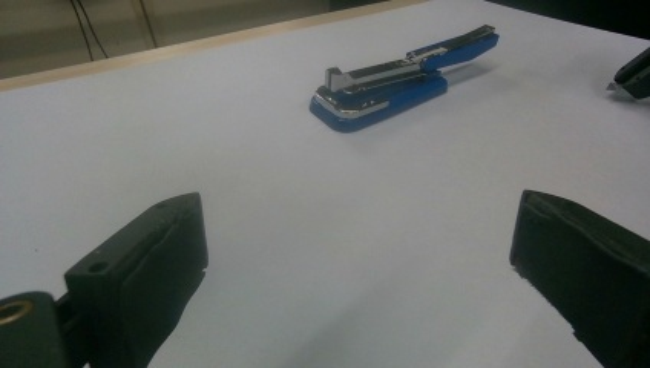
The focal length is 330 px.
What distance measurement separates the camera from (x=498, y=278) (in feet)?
0.574

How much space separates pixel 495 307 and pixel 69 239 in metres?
0.234

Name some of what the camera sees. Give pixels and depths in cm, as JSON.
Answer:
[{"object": "stapler", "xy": [399, 75], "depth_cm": 29.6}]

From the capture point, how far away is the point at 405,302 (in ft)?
0.542

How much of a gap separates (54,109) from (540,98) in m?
0.448

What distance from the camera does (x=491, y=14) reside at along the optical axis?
1.659 feet

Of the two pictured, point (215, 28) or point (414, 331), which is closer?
point (414, 331)

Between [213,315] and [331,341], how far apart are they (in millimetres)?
58

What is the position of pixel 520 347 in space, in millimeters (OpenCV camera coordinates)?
(89, 74, 150)

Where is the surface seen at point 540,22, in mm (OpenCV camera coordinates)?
(317, -239, 487)

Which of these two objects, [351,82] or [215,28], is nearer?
[351,82]

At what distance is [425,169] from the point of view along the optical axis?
23.9 centimetres

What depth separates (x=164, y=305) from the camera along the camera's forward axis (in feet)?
0.224

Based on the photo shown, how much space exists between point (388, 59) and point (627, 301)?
0.360 m

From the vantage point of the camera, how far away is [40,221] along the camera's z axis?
19.9 cm

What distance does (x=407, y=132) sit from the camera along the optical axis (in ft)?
0.897

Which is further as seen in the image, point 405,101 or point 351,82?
point 405,101

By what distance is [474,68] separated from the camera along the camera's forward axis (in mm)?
368
